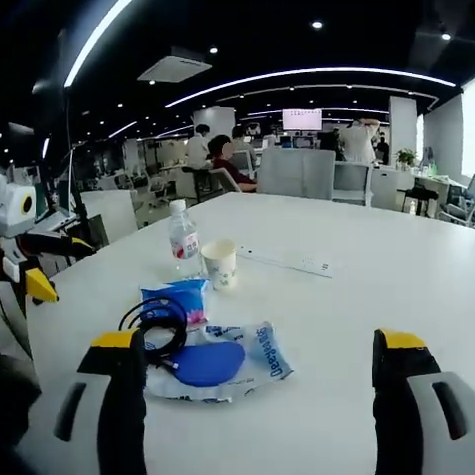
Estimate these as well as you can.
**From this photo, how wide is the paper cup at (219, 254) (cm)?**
Something like 5.7 centimeters.

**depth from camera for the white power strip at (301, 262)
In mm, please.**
The camera is 516 millimeters from the white power strip at (301, 262).

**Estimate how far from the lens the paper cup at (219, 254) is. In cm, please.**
43.0 centimeters, roughly.

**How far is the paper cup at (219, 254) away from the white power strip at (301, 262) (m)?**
Looks like 0.210 meters.

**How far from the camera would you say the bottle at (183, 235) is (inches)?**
It's about 16.5 inches away.

